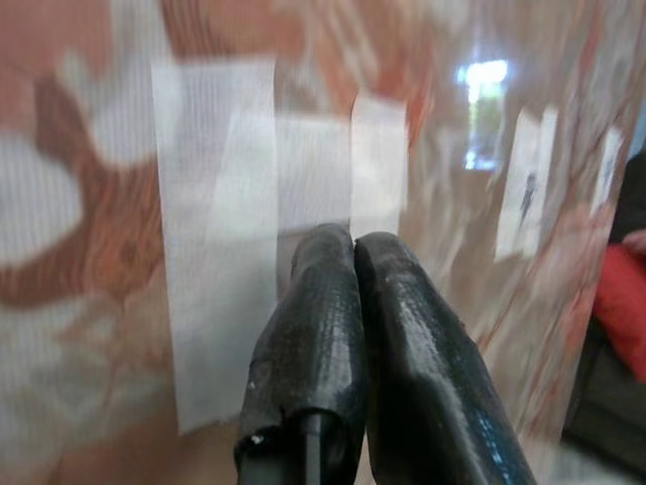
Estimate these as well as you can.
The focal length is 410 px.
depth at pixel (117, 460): 10.0 centimetres
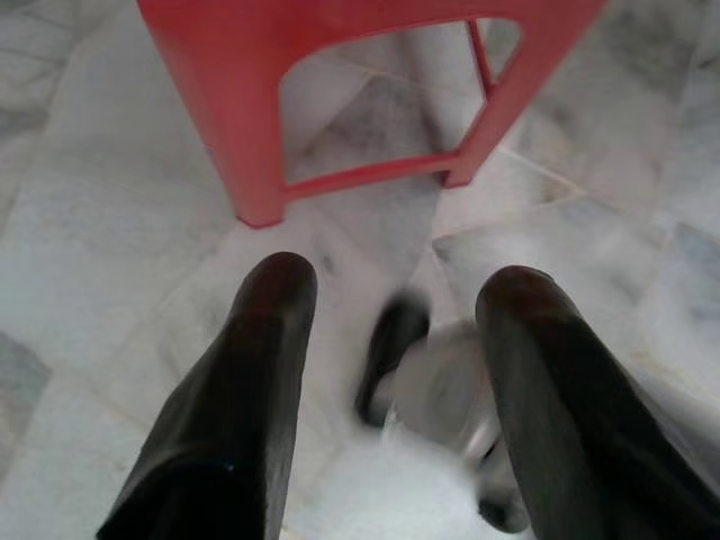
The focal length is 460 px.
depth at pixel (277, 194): 48.8 centimetres
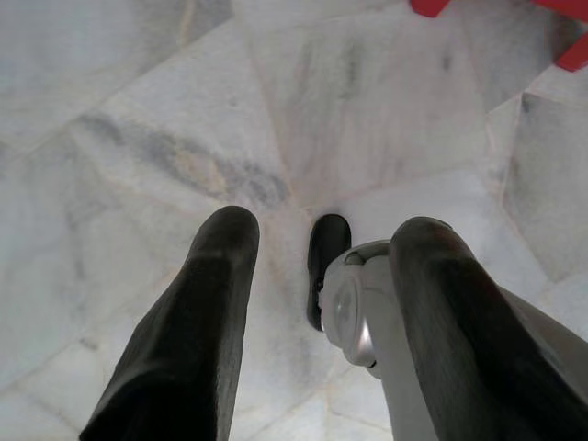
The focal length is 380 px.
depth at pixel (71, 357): 64.7 centimetres
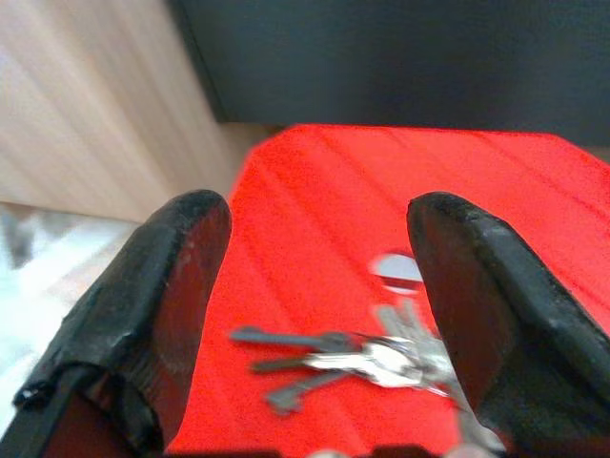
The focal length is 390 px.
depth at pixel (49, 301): 85.0 centimetres
